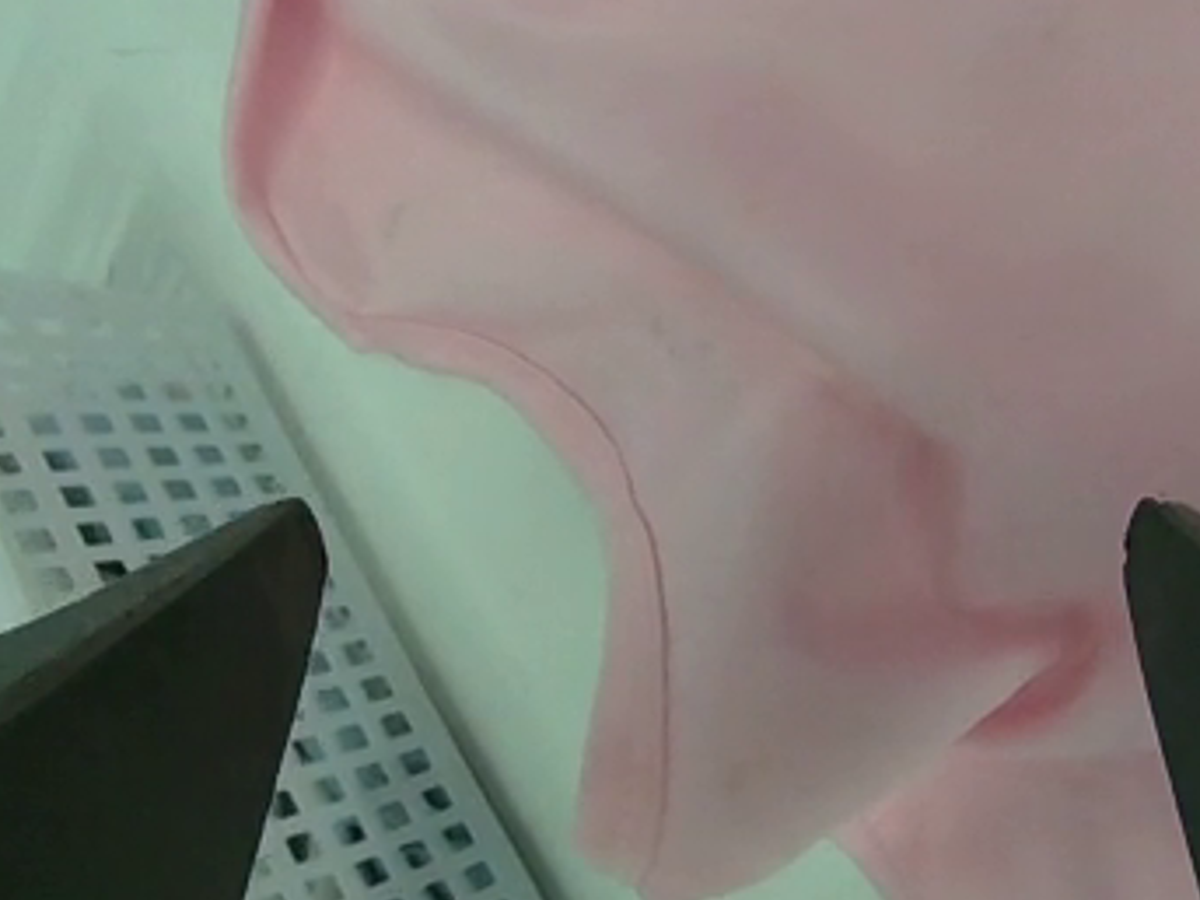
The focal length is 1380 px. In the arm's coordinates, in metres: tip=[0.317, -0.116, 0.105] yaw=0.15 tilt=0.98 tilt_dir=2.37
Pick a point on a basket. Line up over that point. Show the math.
Basket: pixel (5, 432)
Going straight down, the gripper lands at: (1125, 409)
Gap right in the picture ≈ -0.219 m
Gap up in the picture ≈ -0.019 m
Picture right, in the arm's axes = (cos(yaw), sin(yaw)) = (cos(0.15), sin(0.15)) = (0.989, 0.149)
Picture up, in the arm's axes = (-sin(yaw), cos(yaw)) = (-0.149, 0.989)
Move = gap right × picture right + gap up × picture up = -0.219 × (0.989, 0.149) + (-0.019) × (-0.149, 0.989) = (-0.214, -0.051) m
Goal = tip + move = (0.317, -0.116) + (-0.214, -0.051) = (0.103, -0.167) m
Distance to move = √((-0.214)² + (-0.051)²) = 0.220 m
Lined up before moving (within 0.02 m)? 0.220 ≥ 0.02, so no
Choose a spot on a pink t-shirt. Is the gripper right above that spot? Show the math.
Pink t-shirt: pixel (977, 36)
Going straight down, the gripper lands at: (1125, 409)
Gap right in the picture ≈ -0.028 m
Gap up in the picture ≈ 0.060 m
Picture right, in the arm's axes = (cos(yaw), sin(yaw)) = (cos(0.15), sin(0.15)) = (0.989, 0.149)
Picture up, in the arm's axes = (-sin(yaw), cos(yaw)) = (-0.149, 0.989)
Move = gap right × picture right + gap up × picture up = -0.028 × (0.989, 0.149) + 0.060 × (-0.149, 0.989) = (-0.037, 0.055) m
Goal = tip + move = (0.317, -0.116) + (-0.037, 0.055) = (0.280, -0.061) m
Distance to move = √((-0.037)² + 0.055²) = 0.066 m
Lined up (within 0.02 m)? 0.066 ≥ 0.02, so no
